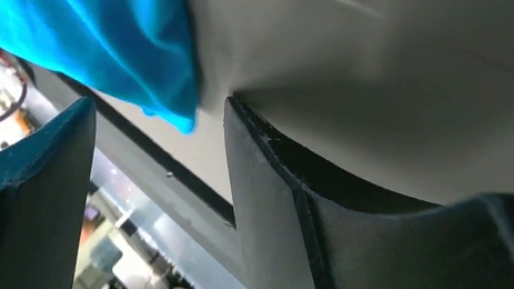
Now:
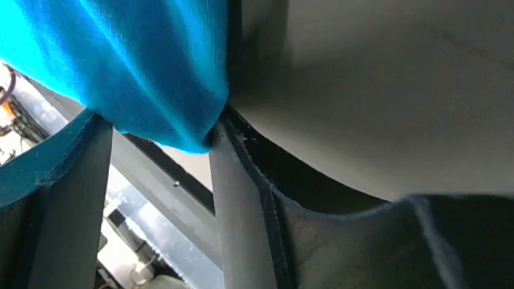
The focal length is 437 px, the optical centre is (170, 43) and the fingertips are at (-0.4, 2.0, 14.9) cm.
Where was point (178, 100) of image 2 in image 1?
[139, 61]
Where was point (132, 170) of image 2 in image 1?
[142, 176]
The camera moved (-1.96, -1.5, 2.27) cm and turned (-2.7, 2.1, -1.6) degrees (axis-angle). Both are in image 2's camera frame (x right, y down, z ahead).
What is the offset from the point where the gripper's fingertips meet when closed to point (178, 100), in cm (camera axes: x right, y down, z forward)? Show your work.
Match in image 1: (139, 61)
Lens distortion: small
Corrected for the turn = (139, 61) rotated by (2.7, -2.1, 1.6) degrees = (123, 39)
Shift in y = 39 - 100 = -61 px
Pixels from centre = 39 - 43 = -4 px
Depth = (focal length * move down - pixels from centre * move ahead) / shift = (437 * (-1.5) - (-4) * 2.27) / (-61) = (-655.5 - (-9.08)) / (-61) = -646.42 / (-61) = 10.6 cm
Right of the camera = (x - centre x) * depth / focal length = (178 - 170) * 10.6 / 437 = 0.2 cm
Down from the camera = (y - centre y) * depth / focal length = (100 - 43) * 10.6 / 437 = 1.4 cm
From the fingertips = (right, down, depth) - fingertips = (0.2, 1.4, 10.6) - (-0.4, 2.0, 14.9) = (0.6, -0.6, -4.3) cm
Would the fingertips close on that exact spot? no
